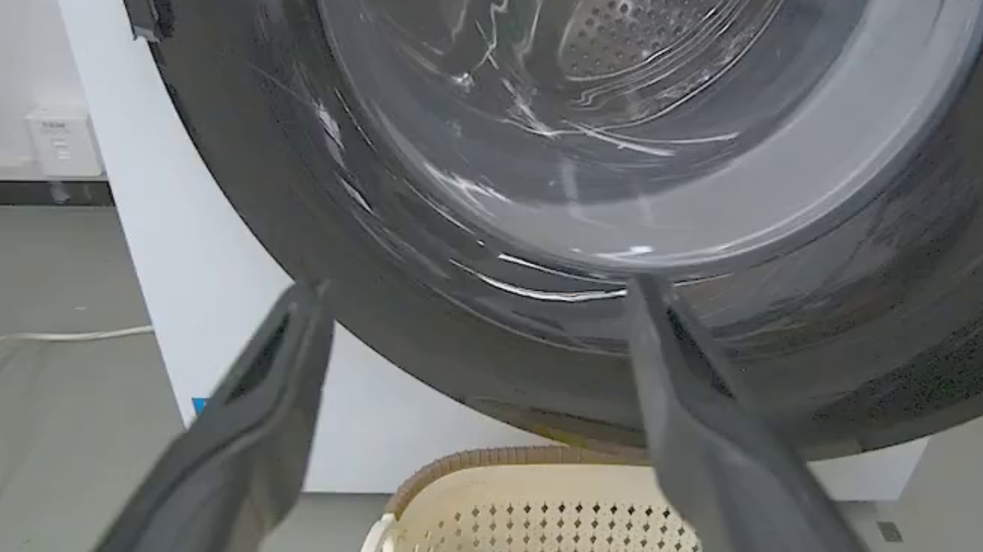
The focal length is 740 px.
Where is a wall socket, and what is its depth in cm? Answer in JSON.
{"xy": [59, 122], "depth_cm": 104.2}
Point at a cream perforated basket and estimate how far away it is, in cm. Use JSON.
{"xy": [501, 512], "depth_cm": 53.8}
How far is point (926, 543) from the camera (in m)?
0.64
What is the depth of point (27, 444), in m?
0.74
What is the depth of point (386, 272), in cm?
45.5
